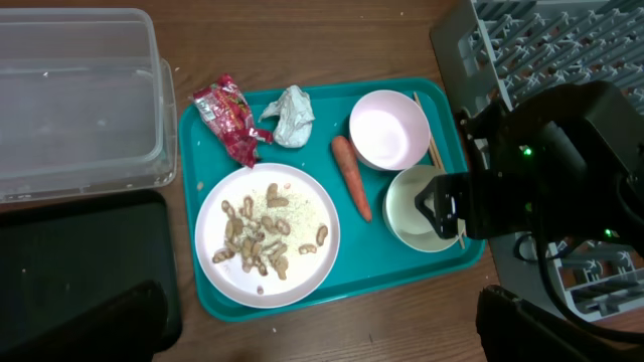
### How far is the white plate at x=235, y=283 in front of your fingers, counting only the gripper's forward direction? I need it in centimetres.
24.8 centimetres.

### How far is the carrot at x=340, y=146 in front of your fingers, counting only the gripper's forward direction? I need it in centimetres.
36.6 centimetres.

### How far is the white bowl at x=387, y=122 in front of your fingers, counting only the gripper's forward direction? I need it in centimetres.
41.5 centimetres.

### How far is the red wrapper at x=219, y=102 in front of your fingers, counting only the gripper's forward direction? I need it in centimetres.
37.0 centimetres.

### What's the left-right separation from the fingertips to the white plate at x=235, y=283? I need it in centimetres.
Left: 11.3 centimetres.

### The gripper must shift which way to line up with the white bowl at x=387, y=122, left or right?
Right.

